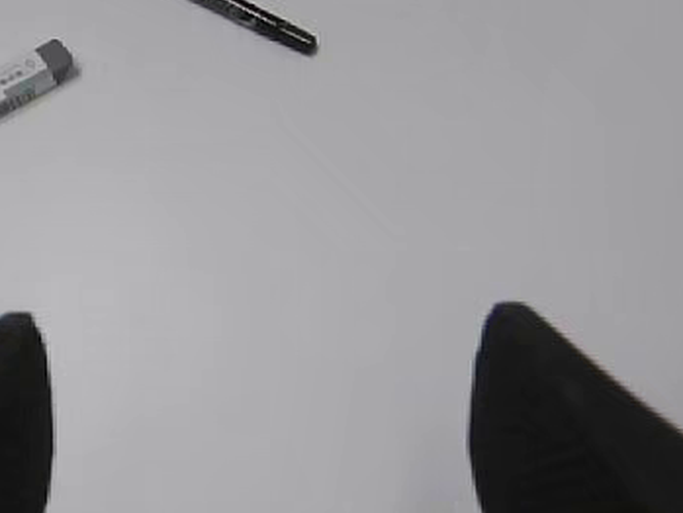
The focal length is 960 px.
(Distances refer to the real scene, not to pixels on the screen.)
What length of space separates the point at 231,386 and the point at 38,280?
0.277 feet

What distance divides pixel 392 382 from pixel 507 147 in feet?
0.356

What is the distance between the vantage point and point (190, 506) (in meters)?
0.329

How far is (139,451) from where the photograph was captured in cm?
33.5

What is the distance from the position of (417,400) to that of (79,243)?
0.459ft

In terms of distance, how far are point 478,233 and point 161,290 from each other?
0.402ft

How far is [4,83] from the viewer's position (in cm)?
37.9

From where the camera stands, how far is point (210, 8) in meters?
0.410

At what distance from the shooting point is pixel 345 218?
0.373 m

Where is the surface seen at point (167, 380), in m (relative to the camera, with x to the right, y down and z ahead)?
(-0.062, 0.044, 0.345)

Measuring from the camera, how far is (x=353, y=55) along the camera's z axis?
15.87 inches

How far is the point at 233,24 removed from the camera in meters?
0.407

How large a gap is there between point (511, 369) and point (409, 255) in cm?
26.2

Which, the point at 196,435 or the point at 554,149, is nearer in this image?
the point at 196,435

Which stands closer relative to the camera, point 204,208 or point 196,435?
point 196,435

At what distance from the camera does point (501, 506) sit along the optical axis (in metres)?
0.114

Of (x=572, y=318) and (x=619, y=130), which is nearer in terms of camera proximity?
(x=572, y=318)

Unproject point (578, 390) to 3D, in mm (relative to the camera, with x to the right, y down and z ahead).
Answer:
(23, 13, 98)

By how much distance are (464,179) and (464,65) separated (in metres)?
0.054

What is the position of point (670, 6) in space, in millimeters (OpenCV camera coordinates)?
(141, -108, 419)

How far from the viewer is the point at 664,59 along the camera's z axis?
1.339ft
